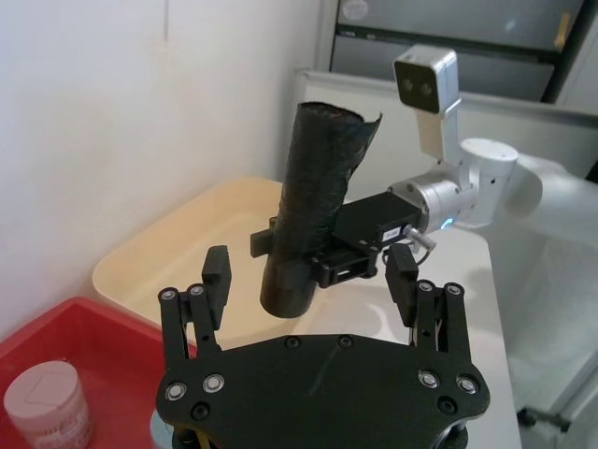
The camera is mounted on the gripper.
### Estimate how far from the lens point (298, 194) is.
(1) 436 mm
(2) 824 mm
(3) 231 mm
(3) 231 mm

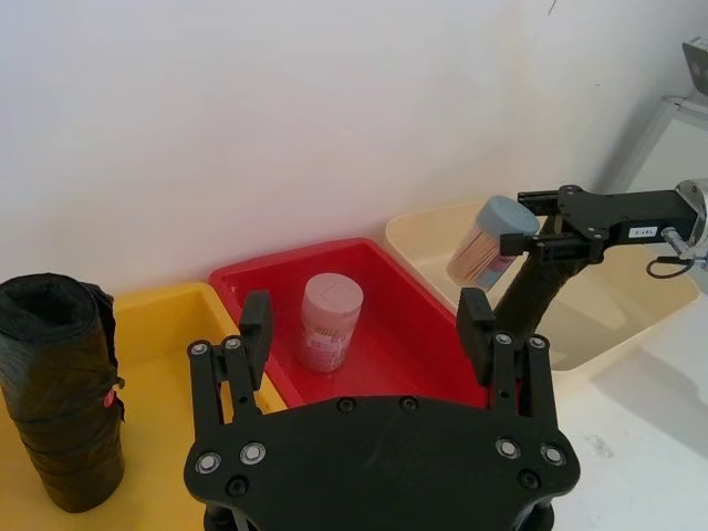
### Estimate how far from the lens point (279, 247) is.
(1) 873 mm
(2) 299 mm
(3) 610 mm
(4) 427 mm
(4) 427 mm

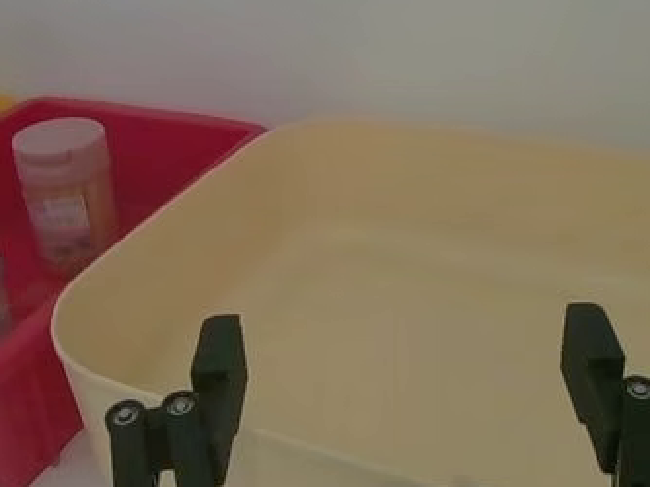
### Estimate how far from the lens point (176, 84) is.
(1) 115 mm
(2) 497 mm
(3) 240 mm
(2) 497 mm

